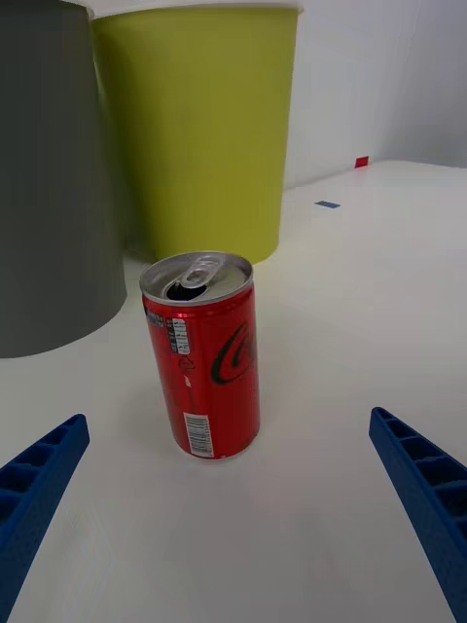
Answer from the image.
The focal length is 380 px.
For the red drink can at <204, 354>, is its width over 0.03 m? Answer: yes
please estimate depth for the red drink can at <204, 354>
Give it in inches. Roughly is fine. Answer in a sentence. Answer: From where the picture was taken, the red drink can at <204, 354> is about 7 in away.
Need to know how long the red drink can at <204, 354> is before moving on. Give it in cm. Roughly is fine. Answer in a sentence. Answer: Tip to tip, the red drink can at <204, 354> measures about 11 cm.
